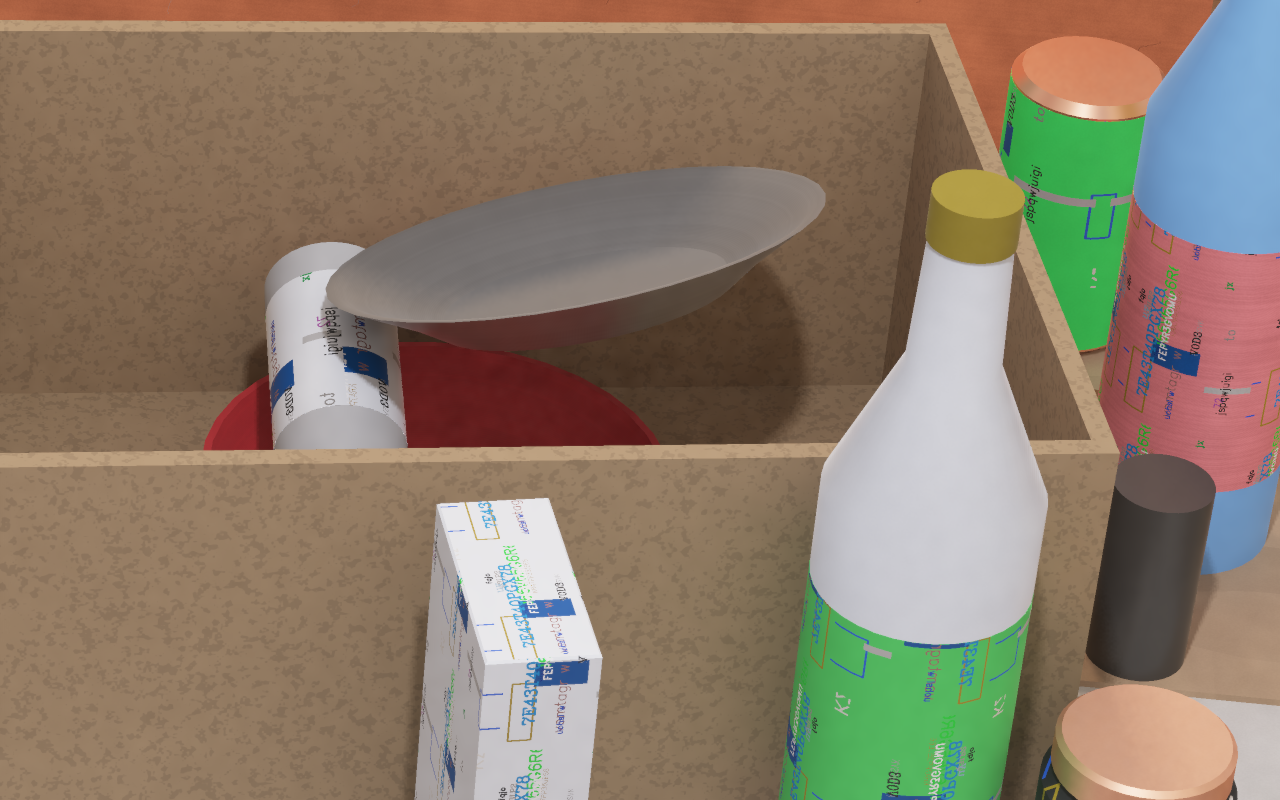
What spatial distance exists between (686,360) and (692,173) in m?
0.122

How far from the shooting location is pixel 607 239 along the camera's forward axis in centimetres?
177.6

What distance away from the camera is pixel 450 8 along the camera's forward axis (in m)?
2.318

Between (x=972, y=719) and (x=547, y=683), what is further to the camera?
(x=972, y=719)

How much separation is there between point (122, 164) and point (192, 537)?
0.962 feet

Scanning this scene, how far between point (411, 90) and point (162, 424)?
17.1 centimetres

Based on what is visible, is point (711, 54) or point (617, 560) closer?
point (617, 560)

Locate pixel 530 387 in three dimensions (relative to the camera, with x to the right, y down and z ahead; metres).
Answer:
(-0.044, -0.005, 1.829)

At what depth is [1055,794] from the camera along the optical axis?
1565 millimetres

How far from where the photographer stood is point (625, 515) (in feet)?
5.123

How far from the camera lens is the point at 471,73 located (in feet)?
5.885

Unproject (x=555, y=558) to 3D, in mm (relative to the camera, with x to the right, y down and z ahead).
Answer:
(-27, 51, 1480)

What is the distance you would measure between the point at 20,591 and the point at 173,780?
9.9 cm

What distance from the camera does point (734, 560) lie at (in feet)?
5.181

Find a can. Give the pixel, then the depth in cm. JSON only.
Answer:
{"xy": [1078, 165], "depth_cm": 188.7}

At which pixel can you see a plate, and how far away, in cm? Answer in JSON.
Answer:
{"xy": [578, 257], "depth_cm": 177.0}

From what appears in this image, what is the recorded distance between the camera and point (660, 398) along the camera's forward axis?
188.4cm

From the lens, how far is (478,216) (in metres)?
1.791

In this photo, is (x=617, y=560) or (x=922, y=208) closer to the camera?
(x=617, y=560)
